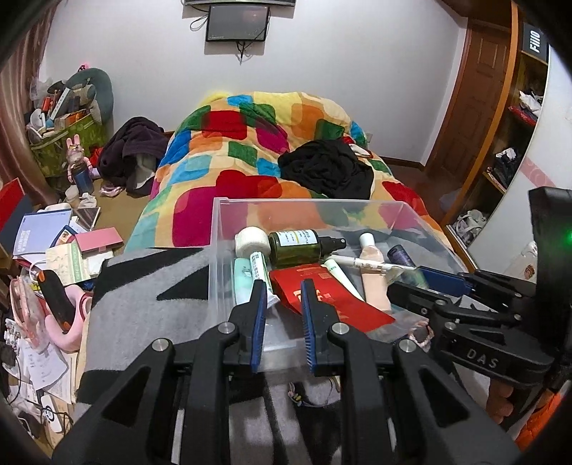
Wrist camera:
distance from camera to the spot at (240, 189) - 47.4 centimeters
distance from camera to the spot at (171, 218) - 38.6 centimeters
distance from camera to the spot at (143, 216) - 44.3 centimeters
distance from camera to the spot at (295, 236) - 24.0 centimeters
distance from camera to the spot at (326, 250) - 25.6 centimeters
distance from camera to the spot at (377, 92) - 151.7 centimeters
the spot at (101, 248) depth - 46.0 centimeters
